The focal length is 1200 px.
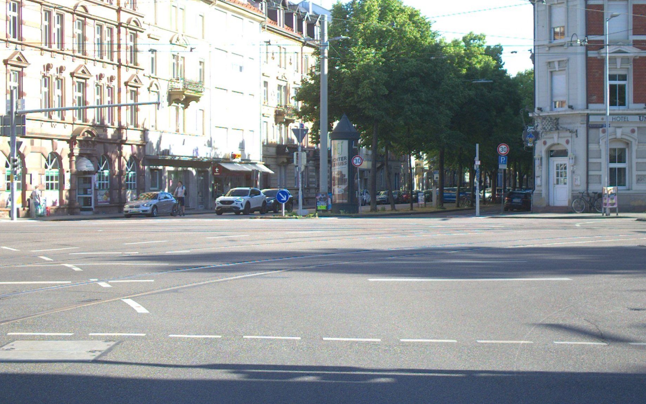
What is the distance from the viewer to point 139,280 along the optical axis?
1678 cm

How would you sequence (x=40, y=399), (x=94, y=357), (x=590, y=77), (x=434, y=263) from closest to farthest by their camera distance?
(x=40, y=399)
(x=94, y=357)
(x=434, y=263)
(x=590, y=77)

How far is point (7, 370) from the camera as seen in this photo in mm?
8801

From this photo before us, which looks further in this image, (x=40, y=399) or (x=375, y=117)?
(x=375, y=117)

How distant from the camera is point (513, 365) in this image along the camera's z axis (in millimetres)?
9693

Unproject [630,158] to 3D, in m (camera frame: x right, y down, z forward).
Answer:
(14.83, -2.09, 57.89)

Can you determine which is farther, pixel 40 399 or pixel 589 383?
pixel 589 383

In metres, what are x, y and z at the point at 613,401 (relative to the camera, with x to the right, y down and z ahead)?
(2.02, 1.37, 8.32)

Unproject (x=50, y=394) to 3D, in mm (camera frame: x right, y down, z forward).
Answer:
(-1825, 1278, 8029)

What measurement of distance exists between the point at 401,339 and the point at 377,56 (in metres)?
55.7

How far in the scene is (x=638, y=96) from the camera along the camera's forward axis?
189ft

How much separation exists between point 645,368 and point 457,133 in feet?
230

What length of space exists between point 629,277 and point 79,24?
54056 mm

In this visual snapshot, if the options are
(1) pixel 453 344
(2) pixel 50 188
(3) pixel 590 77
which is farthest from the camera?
(2) pixel 50 188

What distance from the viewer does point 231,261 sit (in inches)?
792

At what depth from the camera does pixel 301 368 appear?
369 inches

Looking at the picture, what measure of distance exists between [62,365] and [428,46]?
62.7m

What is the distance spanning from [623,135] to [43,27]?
3035 cm

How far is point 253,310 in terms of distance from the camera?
1330 centimetres

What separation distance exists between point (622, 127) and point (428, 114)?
14.1 meters

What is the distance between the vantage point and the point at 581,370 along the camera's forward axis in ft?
31.1

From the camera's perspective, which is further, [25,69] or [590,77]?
[25,69]

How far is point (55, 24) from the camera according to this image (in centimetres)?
6520
